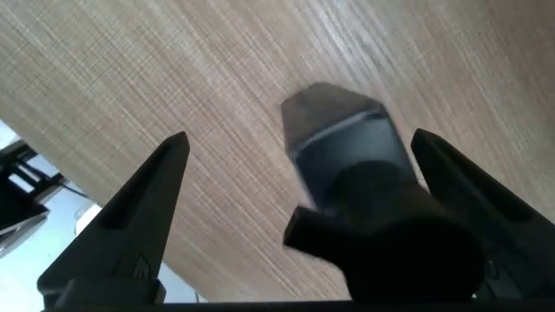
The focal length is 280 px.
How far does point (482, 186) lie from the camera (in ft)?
0.281

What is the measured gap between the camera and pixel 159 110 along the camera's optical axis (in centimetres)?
16.1

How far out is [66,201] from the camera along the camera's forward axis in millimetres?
1089

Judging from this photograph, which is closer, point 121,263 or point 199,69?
point 121,263

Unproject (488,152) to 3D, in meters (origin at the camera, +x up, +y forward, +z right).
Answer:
(0.001, 0.179, 0.136)

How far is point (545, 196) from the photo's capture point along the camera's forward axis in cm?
19.0

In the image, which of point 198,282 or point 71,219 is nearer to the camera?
point 198,282

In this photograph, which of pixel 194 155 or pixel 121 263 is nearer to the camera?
pixel 121 263

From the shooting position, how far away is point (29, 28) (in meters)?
0.147

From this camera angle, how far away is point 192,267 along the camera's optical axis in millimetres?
192

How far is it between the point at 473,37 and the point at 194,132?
169mm

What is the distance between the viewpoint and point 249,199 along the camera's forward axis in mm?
179

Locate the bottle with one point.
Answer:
(342, 142)

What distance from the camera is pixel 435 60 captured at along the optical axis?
16.1 cm

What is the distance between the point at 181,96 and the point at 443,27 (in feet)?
0.498

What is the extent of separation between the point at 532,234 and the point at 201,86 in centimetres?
15.0

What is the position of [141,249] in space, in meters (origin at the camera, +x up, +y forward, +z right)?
(-0.026, 0.078, -0.037)

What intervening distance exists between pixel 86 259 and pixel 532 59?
232 millimetres
